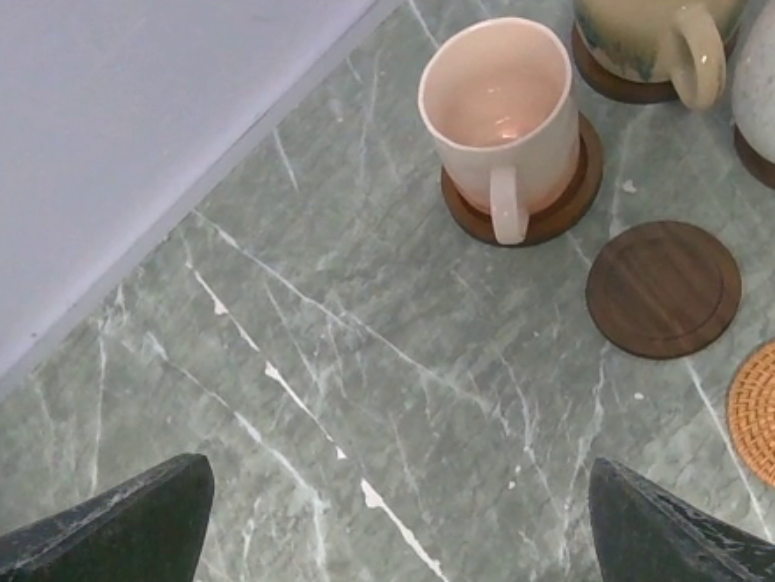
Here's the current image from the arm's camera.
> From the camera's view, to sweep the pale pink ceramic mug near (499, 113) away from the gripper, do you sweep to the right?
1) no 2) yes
2
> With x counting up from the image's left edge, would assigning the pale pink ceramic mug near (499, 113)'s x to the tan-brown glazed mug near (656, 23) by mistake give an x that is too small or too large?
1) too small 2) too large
1
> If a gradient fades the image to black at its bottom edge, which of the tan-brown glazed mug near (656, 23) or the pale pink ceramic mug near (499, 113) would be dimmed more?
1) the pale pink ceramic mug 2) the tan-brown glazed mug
1
